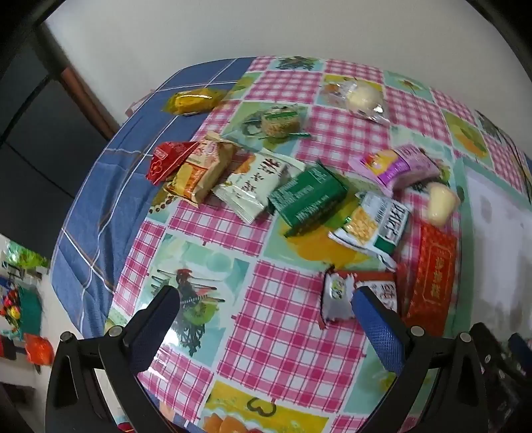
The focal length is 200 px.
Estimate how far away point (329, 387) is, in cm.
13.4
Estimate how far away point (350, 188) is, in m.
0.206
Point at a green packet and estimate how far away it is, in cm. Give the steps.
Position in the image: (307, 199)
Opposite edges: (293, 178), (322, 222)
Size in pixels = √((322 − 293)² + (222 − 178)²) = 53 px
Real size ≈ 5.3 cm
Distance = focal length × real size / size in pixels = 200 × 5.3 / 53 = 20.0 cm
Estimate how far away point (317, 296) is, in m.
0.172
